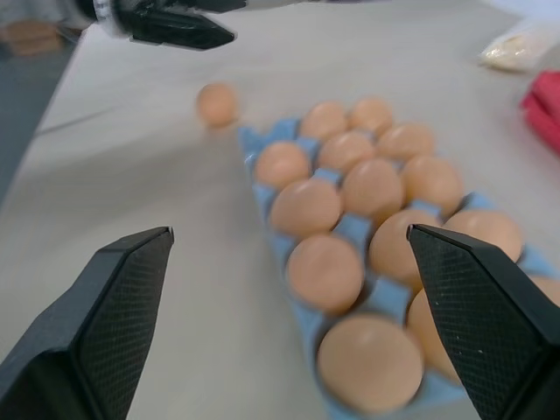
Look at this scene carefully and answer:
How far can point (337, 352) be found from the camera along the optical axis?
0.154 metres

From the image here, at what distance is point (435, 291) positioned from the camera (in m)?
0.089

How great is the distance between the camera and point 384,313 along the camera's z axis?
6.80 inches

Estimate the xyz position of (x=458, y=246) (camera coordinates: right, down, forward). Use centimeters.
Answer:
(4.2, 0.8, 7.9)

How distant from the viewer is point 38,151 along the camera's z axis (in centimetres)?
34.1

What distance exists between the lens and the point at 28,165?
1.064ft

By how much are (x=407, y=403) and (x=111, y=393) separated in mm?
132

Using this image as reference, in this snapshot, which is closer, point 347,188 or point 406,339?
point 406,339

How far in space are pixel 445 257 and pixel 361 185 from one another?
144mm

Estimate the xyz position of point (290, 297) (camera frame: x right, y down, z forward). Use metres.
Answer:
(0.008, 0.047, 0.185)

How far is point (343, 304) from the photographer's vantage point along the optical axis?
17.7 centimetres

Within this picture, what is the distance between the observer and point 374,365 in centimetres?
14.9

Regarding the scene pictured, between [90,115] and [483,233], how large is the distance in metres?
0.400

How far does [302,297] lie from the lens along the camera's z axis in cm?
18.0

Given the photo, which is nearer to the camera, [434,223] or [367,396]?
[367,396]

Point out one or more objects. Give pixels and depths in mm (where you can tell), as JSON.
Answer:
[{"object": "carton", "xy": [262, 148]}, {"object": "loose egg", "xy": [216, 102], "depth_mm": 341}]

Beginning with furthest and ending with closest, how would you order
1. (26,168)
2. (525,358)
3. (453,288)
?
(26,168)
(453,288)
(525,358)
